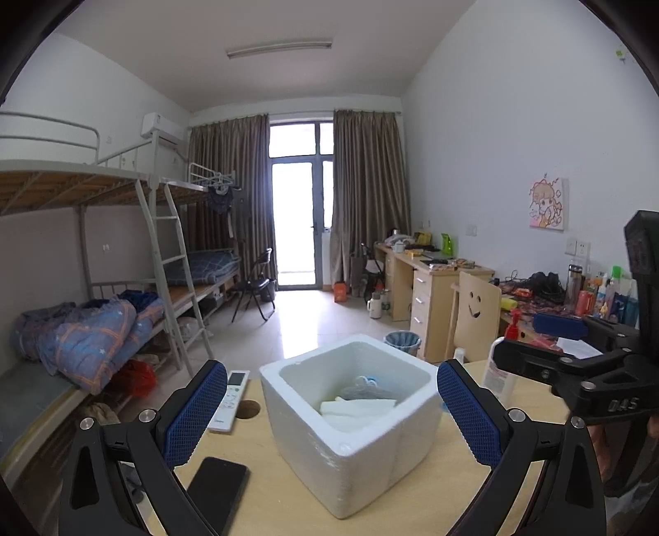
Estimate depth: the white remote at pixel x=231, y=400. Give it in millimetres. 422 mm.
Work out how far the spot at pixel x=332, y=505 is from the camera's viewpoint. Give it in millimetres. 211 mm.
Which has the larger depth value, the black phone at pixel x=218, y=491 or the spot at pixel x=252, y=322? The spot at pixel x=252, y=322.
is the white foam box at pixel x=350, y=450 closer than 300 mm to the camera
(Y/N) Y.
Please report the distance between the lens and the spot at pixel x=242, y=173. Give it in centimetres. 322.5 cm.
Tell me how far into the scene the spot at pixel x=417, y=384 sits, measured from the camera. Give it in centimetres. 29.4 cm.
